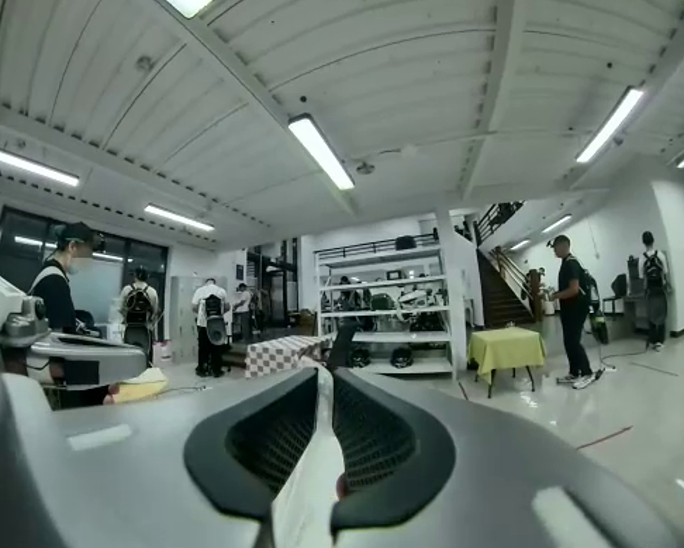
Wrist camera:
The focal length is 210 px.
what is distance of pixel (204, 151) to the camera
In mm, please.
1986 millimeters
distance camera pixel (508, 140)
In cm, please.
203.1 centimeters
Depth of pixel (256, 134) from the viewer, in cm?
190.2 centimeters
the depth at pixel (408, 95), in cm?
156.6 centimeters
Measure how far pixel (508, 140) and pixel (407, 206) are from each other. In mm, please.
1932 millimeters
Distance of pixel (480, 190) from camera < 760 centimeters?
yes
